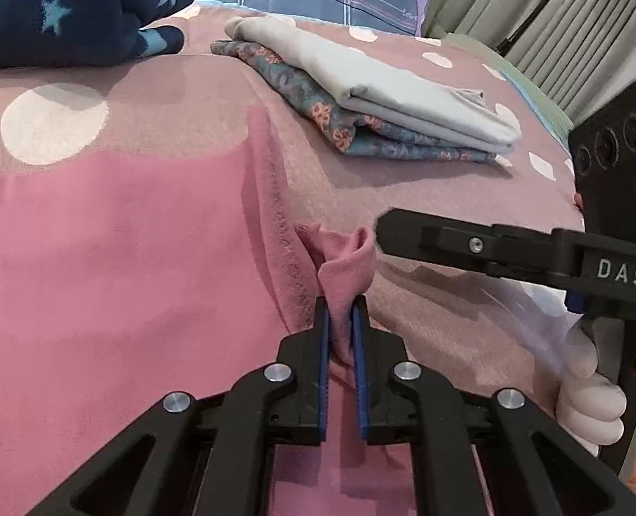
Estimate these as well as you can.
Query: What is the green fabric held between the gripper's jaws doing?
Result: The fabric held between the jaws is pink rather than green, and it is bunched up where it is pinched.
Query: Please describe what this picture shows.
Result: A black two-jawed gripper pinches a piece of pink fabric on a spotted surface, with folded cloths lying behind it and another black device reaching in from the right.
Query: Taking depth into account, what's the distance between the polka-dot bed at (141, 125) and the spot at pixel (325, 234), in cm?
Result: Roughly 11.4 centimetres.
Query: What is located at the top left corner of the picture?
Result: It is a dark blue fabric item decorated with lighter blue stars.
